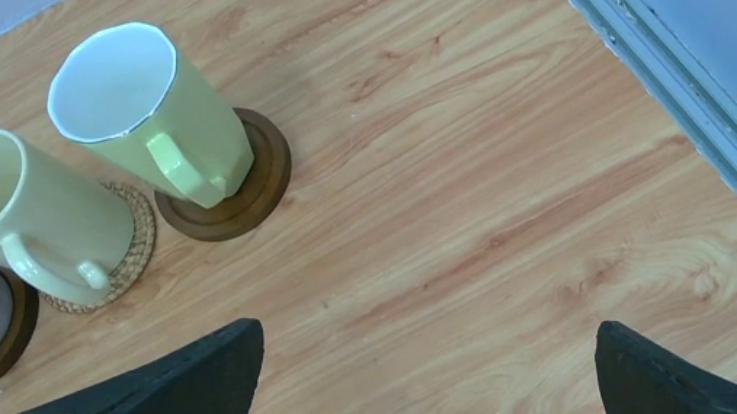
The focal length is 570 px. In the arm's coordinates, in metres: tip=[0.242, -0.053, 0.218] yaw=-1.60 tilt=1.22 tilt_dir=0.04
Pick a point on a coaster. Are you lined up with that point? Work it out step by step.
Coaster: pixel (243, 211)
Where the gripper would land, going straight down: (504, 410)
Offset right in the image ~ -0.184 m
Offset up in the image ~ 0.143 m
Image right, in the arm's axes = (cos(yaw), sin(yaw)) = (cos(-1.60), sin(-1.60)) = (-0.029, -1.000)
Image up, in the arm's axes = (-sin(yaw), cos(yaw)) = (1.000, -0.029)
Move = offset right * image right + offset up * image up = -0.184 * (-0.029, -1.000) + 0.143 * (1.000, -0.029) = (0.148, 0.180) m
Goal = tip + move = (0.242, -0.053) + (0.148, 0.180) = (0.390, 0.127) m
Distance to move = sqrt(0.148**2 + 0.180**2) = 0.233 m
Lined up (within 0.02 m)? 0.233 >= 0.02, so no
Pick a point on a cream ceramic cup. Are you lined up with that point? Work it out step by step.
Cream ceramic cup: pixel (127, 98)
Where the gripper would land, going straight down: (504, 410)
Offset right in the image ~ -0.225 m
Offset up in the image ~ 0.188 m
Image right, in the arm's axes = (cos(yaw), sin(yaw)) = (cos(-1.60), sin(-1.60)) = (-0.029, -1.000)
Image up, in the arm's axes = (-sin(yaw), cos(yaw)) = (1.000, -0.029)
Move = offset right * image right + offset up * image up = -0.225 * (-0.029, -1.000) + 0.188 * (1.000, -0.029) = (0.195, 0.220) m
Goal = tip + move = (0.242, -0.053) + (0.195, 0.220) = (0.437, 0.167) m
Distance to move = sqrt(0.195**2 + 0.220**2) = 0.294 m
Lined up (within 0.02 m)? 0.294 >= 0.02, so no
